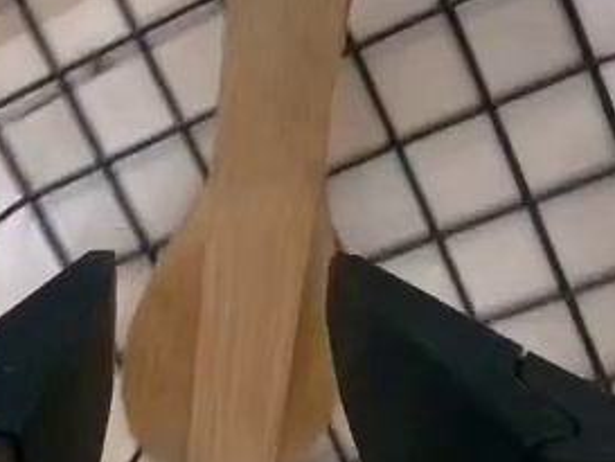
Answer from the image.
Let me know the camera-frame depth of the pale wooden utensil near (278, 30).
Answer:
5.0 inches
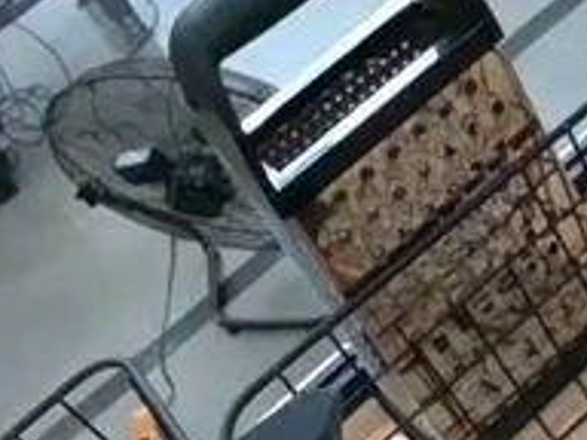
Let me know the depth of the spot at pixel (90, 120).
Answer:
70.2 inches
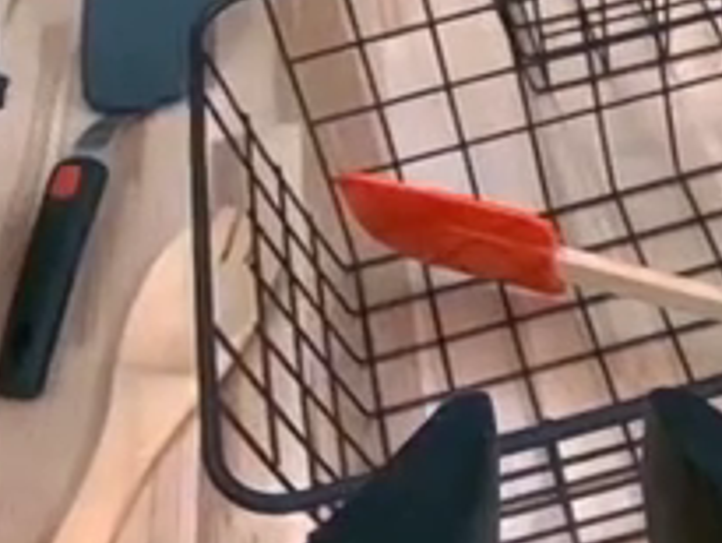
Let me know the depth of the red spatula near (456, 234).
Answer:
16.3 inches
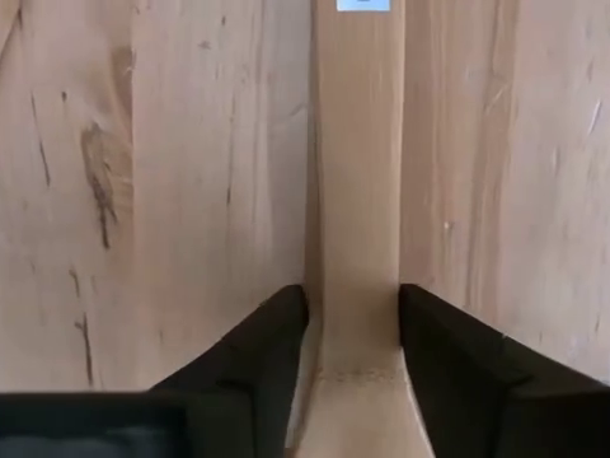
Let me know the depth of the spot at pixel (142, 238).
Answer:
3.9 inches
